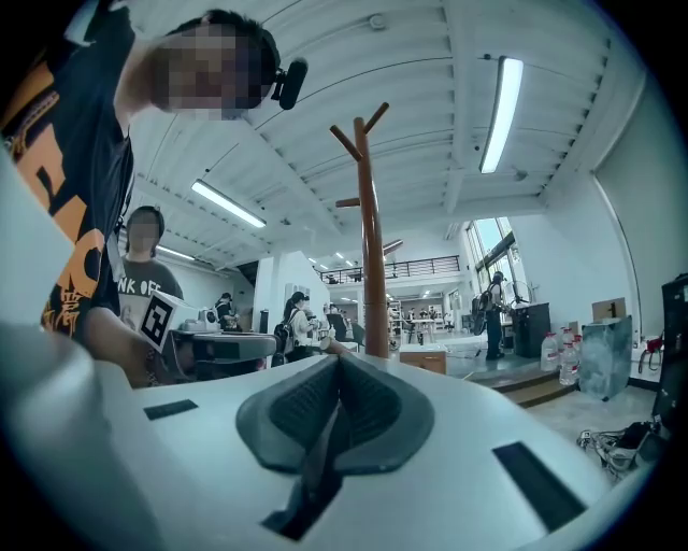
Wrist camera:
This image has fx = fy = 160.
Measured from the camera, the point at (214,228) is two hundred eighty-seven centimetres away.
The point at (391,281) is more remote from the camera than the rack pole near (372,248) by four hundred ninety-seven centimetres.
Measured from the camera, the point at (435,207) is two hundred thirty-four centimetres away.
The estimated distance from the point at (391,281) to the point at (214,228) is five hundred nine centimetres.
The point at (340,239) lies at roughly three hundred nine centimetres from the camera.
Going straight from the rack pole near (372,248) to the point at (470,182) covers two hundred sixty centimetres.
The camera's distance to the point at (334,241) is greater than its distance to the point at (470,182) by one hundred thirty-eight centimetres.
